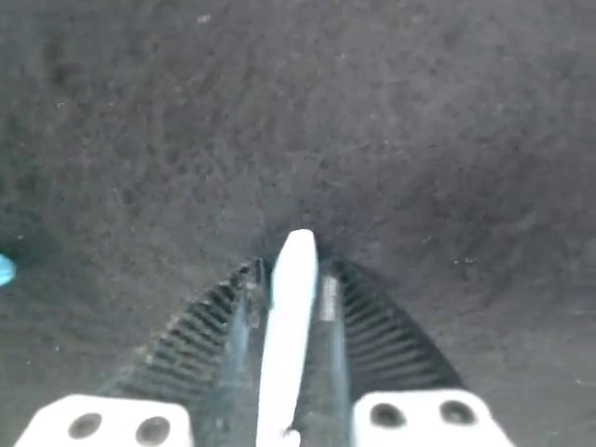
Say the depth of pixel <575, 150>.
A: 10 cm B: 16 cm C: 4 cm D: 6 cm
A: 10 cm
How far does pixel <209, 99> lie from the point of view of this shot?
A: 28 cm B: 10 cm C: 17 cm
B: 10 cm
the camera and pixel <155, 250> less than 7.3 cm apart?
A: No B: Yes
A: No
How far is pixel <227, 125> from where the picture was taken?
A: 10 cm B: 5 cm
A: 10 cm
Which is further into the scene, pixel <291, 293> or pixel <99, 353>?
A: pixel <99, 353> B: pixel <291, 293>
A: pixel <99, 353>
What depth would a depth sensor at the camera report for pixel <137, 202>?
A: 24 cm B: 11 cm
B: 11 cm
